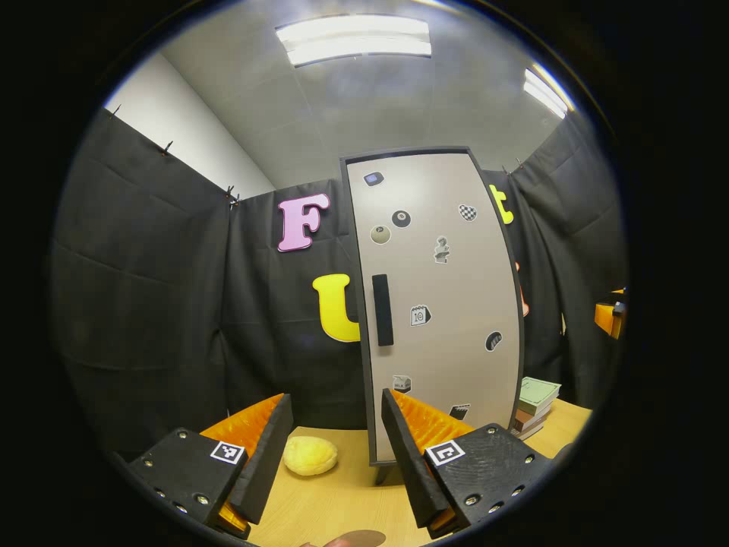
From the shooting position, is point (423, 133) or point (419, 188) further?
point (423, 133)

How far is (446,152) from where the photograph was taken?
572 mm

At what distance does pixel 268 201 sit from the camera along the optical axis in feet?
4.24

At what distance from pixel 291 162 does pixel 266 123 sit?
75.4 centimetres

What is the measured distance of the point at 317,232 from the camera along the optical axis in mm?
1172

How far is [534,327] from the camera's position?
850 millimetres

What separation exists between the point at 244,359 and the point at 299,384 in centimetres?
32.2

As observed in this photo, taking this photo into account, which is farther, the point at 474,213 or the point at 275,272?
the point at 275,272

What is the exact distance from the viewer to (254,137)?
215.2 cm

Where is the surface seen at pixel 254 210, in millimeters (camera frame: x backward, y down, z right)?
(-1299, -441, -656)

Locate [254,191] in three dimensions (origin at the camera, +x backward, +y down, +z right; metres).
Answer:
(-2.511, -1.122, -1.281)

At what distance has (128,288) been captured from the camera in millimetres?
607

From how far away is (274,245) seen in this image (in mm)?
1187

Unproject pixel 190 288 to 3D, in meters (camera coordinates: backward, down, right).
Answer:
(-0.957, 0.081, -0.849)

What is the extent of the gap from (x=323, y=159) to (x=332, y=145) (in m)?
0.28

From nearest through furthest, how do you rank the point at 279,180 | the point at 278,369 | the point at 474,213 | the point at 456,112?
1. the point at 474,213
2. the point at 278,369
3. the point at 456,112
4. the point at 279,180

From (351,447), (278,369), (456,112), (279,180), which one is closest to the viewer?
(351,447)

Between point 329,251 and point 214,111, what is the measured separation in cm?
235.1

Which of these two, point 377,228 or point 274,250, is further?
point 274,250

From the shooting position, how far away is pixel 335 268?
3.574 ft

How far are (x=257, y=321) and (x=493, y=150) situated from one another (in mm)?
3280

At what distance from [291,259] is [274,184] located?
8.506 feet

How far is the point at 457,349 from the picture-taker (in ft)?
1.56
